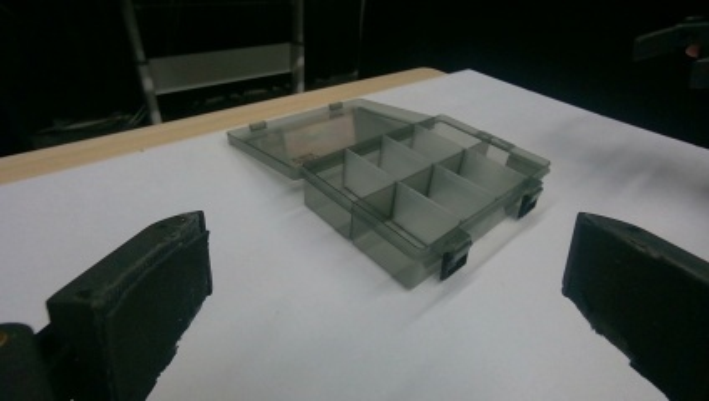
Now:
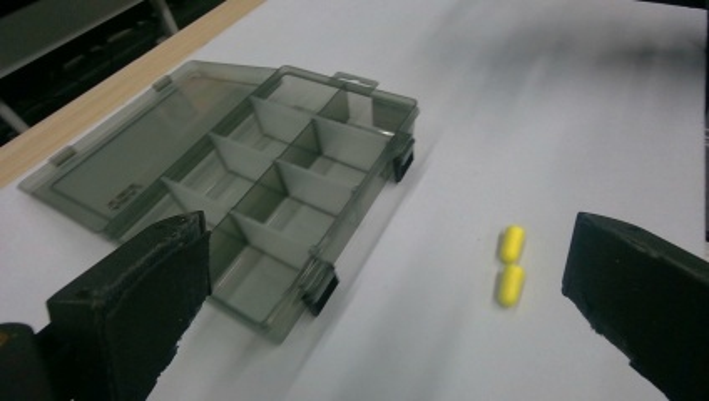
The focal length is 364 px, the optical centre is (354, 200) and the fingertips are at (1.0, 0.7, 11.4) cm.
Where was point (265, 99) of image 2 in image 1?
[428, 129]
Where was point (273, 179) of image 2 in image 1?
[425, 178]
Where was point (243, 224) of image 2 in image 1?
[401, 196]
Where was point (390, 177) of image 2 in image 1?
[513, 213]
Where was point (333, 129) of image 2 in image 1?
[479, 161]
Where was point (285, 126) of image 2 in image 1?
[434, 152]
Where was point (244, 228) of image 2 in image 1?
[400, 200]
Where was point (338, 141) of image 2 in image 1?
[480, 170]
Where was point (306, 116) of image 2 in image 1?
[459, 147]
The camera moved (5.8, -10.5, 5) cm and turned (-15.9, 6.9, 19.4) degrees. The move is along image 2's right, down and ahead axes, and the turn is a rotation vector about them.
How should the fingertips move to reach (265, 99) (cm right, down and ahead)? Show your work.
Same point in image 1: (428, 129)
Lens distortion: small
With the camera's turn undone = (428, 129) rotated by (15.9, -6.9, -19.4) degrees = (341, 3)
Shift in y = 3 − 99 = -96 px
Pixels from centre = 3 − 200 = -197 px
Depth = (focal length × move down − pixels from centre × move ahead) / shift = (364 × (-10.5) − (-197) × 5) / (-96) = (-3822 − (-985)) / (-96) = -2837 / (-96) = 29.6 cm
Right of the camera = (x − centre x) × depth / focal length = (265 − 354) × 29.6 / 364 = -7.2 cm
Down from the camera = (y − centre y) × depth / focal length = (99 − 200) × 29.6 / 364 = -8.2 cm
From the fingertips = (right, down, depth) − fingertips = (-7.2, -8.2, 29.6) − (1.0, 0.7, 11.4) = (-8.2, -8.9, 18.2) cm
If I closed now, would that point be between the fingertips? no
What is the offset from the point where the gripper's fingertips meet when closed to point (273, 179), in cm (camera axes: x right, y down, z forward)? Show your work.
Same point in image 1: (425, 178)
Lens distortion: small
With the camera's turn undone = (425, 178) rotated by (15.9, -6.9, -19.4) degrees = (355, 59)
Shift in y = 59 − 179 = -120 px
Pixels from centre = 59 − 200 = -141 px
Depth = (focal length × move down − pixels from centre × move ahead) / shift = (364 × (-10.5) − (-141) × 5) / (-120) = (-3822 − (-705)) / (-120) = -3117 / (-120) = 26.0 cm
Right of the camera = (x − centre x) × depth / focal length = (273 − 354) × 26.0 / 364 = -5.8 cm
Down from the camera = (y − centre y) × depth / focal length = (179 − 200) × 26.0 / 364 = -1.5 cm
From the fingertips = (right, down, depth) − fingertips = (-5.8, -1.5, 26.0) − (1.0, 0.7, 11.4) = (-6.8, -2.2, 14.6) cm
If I closed now, would that point be between the fingertips? no
